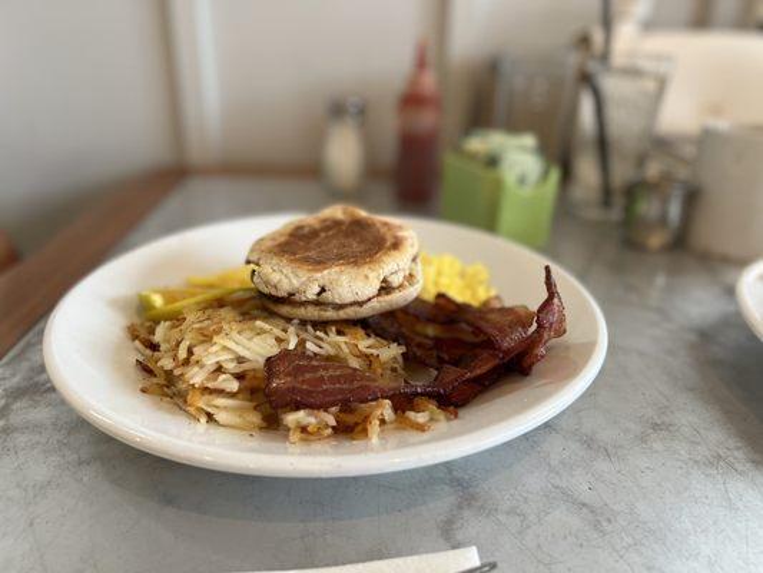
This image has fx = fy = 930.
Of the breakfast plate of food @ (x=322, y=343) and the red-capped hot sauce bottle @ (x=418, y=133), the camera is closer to the breakfast plate of food.
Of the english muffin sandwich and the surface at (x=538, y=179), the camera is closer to the english muffin sandwich.
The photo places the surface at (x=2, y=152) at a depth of 38.9 inches.
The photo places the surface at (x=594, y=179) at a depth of 35.9 inches.
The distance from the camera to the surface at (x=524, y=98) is 36.8 inches.
